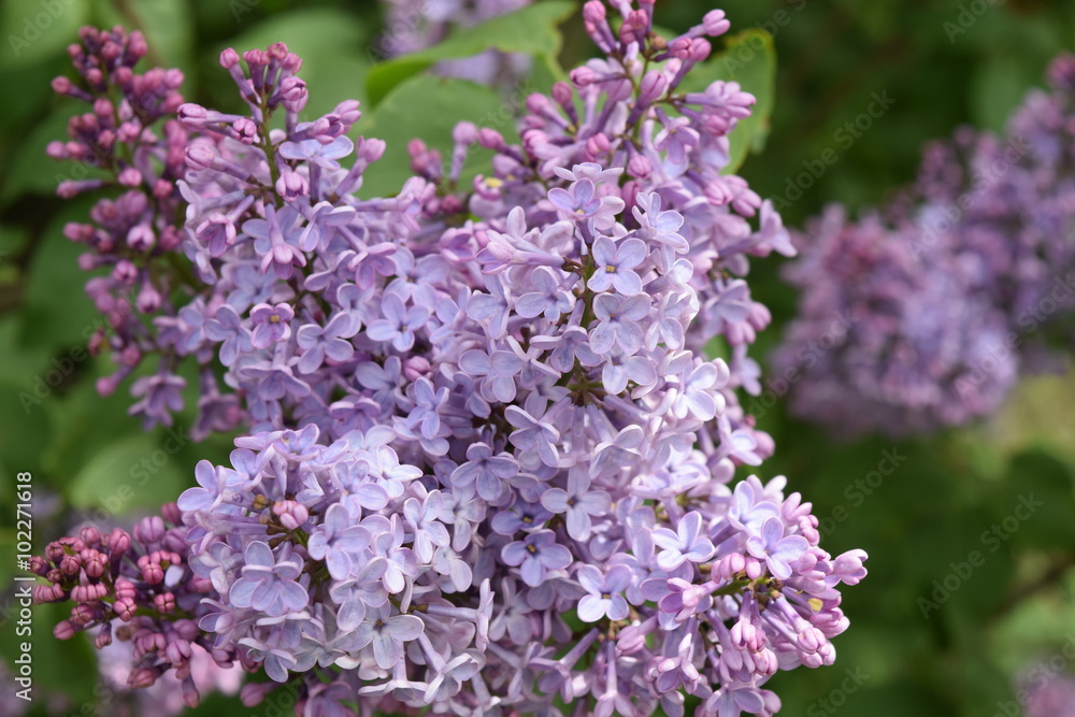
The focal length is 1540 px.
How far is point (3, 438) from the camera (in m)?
0.498
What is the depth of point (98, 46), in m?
0.377
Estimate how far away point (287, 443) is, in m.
0.322
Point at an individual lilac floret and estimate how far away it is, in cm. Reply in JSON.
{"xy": [270, 582], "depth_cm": 31.5}
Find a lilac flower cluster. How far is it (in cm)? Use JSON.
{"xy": [131, 198], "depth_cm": 36.8}
